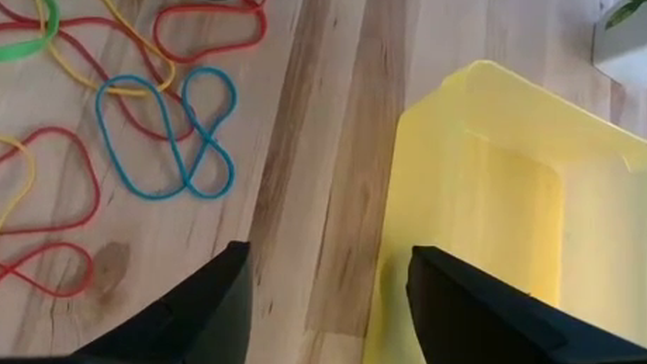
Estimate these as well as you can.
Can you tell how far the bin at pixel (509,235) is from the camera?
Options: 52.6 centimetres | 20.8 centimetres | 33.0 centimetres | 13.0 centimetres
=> 33.0 centimetres
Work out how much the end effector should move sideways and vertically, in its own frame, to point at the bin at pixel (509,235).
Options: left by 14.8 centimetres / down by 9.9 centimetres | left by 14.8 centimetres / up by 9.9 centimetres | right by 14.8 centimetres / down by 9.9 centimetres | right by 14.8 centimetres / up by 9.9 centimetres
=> right by 14.8 centimetres / down by 9.9 centimetres
